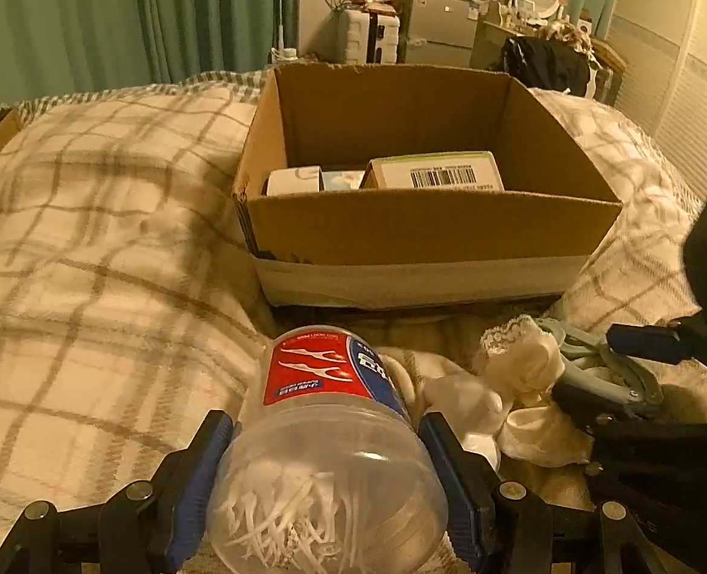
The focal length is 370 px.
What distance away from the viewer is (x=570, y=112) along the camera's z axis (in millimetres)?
382

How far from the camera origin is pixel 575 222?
7.15 inches

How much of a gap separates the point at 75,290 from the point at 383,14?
6.468 ft

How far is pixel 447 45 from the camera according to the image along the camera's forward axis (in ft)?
5.540

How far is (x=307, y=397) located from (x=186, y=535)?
46 mm

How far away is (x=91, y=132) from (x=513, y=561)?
38.3 cm

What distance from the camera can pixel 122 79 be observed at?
1.386 metres

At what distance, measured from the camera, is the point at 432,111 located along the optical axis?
311 mm

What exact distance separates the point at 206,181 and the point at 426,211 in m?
0.172

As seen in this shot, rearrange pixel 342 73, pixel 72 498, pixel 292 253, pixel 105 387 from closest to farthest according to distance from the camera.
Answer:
pixel 72 498 → pixel 105 387 → pixel 292 253 → pixel 342 73

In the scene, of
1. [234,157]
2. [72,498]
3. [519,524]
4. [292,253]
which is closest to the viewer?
[519,524]

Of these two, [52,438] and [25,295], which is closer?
[52,438]

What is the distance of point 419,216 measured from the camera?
6.77 inches

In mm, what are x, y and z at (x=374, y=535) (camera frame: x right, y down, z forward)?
(6, 59, 74)

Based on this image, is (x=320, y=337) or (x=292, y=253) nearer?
(x=320, y=337)

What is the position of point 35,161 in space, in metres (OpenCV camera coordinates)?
(-0.262, -0.116, 0.213)

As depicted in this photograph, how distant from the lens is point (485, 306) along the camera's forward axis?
0.242 m

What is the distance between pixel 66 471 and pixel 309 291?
0.153 meters

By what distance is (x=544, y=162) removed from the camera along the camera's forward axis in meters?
0.255

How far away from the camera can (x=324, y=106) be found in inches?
11.73

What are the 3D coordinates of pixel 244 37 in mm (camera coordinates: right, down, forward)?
(-612, -1525, 1800)

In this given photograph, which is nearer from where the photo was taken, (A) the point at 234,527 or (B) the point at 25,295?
(A) the point at 234,527

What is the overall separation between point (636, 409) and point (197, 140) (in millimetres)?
379
